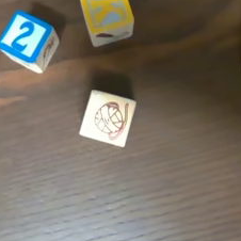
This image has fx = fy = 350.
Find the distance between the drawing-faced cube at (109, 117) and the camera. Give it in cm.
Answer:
22.2 centimetres
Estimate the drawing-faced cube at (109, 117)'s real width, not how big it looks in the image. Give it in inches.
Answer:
1.2 inches
